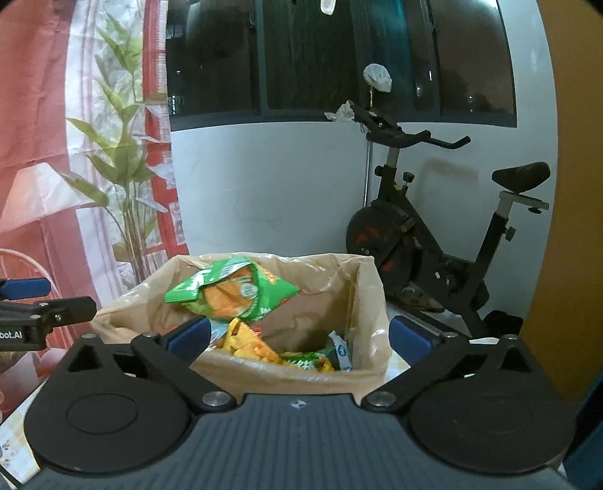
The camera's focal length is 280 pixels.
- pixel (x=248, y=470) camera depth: 4 cm
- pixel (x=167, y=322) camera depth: 34 cm
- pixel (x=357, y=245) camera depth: 153 cm
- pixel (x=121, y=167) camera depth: 63 cm
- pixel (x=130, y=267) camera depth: 70 cm
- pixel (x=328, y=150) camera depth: 148 cm
